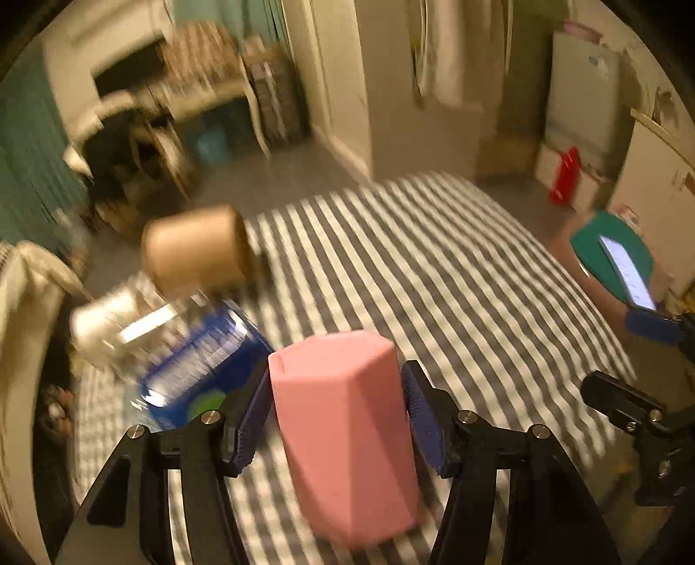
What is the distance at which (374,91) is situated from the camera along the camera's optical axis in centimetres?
76.5

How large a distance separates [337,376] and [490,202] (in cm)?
33.4

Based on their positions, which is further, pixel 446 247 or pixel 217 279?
pixel 446 247

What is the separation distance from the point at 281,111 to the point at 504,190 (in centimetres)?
161.1

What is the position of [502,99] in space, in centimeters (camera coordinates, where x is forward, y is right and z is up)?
(87.4, 83.6, 100.5)

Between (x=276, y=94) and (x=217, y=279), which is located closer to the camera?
(x=217, y=279)

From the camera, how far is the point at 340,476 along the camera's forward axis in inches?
3.20

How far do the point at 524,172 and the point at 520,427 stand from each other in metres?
1.804

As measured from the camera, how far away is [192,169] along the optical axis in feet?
6.439

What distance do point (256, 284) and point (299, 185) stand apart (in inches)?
52.71

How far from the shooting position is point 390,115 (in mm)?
858

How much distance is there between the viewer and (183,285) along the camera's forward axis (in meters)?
0.217

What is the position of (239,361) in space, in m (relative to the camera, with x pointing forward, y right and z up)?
(0.153, -0.060, -0.039)

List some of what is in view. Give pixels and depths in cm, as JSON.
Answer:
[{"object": "brown cardboard tub", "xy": [195, 252], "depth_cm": 21.2}, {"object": "blue printed packet", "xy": [203, 361], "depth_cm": 14.5}, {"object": "grey-and-white checked counter", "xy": [435, 270], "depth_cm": 24.3}, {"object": "pink faceted plastic cup", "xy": [348, 430], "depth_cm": 8.4}]

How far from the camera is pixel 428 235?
0.896 ft

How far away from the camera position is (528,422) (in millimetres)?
143

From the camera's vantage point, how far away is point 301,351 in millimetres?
112

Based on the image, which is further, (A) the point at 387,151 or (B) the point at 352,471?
(A) the point at 387,151
